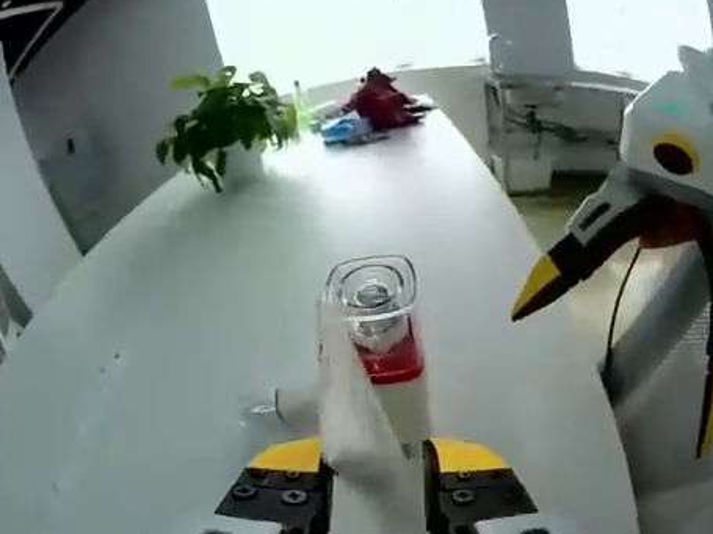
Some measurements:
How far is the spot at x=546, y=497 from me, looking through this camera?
The camera is 16.7 cm from the spot at x=546, y=497.
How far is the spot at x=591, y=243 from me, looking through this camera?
The camera is 16.8 cm from the spot at x=591, y=243.
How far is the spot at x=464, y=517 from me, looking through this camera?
The camera is 5.7 cm from the spot at x=464, y=517.
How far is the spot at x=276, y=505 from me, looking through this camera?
The camera is 6.9 cm from the spot at x=276, y=505.
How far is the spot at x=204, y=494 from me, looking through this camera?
The camera is 21.7 cm from the spot at x=204, y=494.
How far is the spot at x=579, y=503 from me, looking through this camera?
The camera is 15.2 cm from the spot at x=579, y=503.
